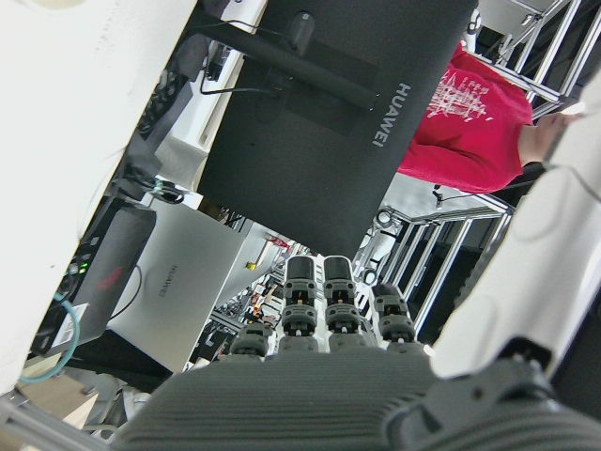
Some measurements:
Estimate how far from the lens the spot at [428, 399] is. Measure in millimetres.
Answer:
About 81 mm.
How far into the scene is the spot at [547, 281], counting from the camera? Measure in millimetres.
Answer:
72 mm from the camera.
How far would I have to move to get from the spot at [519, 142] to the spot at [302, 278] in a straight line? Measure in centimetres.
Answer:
Just about 127.7 cm.
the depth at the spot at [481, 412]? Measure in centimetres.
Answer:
7.0 cm, roughly.
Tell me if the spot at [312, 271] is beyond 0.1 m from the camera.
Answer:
yes
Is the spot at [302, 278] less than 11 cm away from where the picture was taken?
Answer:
no
